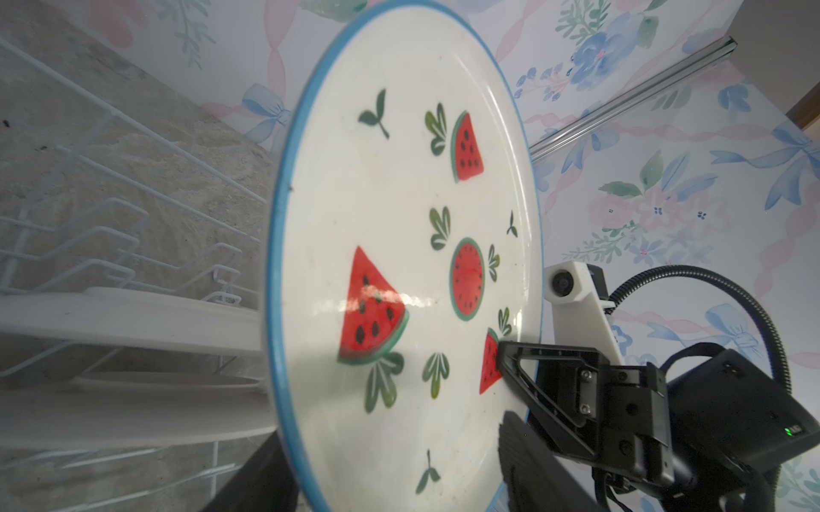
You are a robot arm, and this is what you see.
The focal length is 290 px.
Moving straight along its axis, the tool tip reaches the level of the dish rack at (121, 262) after 18.7 cm.
From the fingertips, the distance to the plate at (405, 265) comes to 5.4 cm.
For the fingers to line up with the dish rack at (121, 262), the hand should shift 26.7 cm to the left.
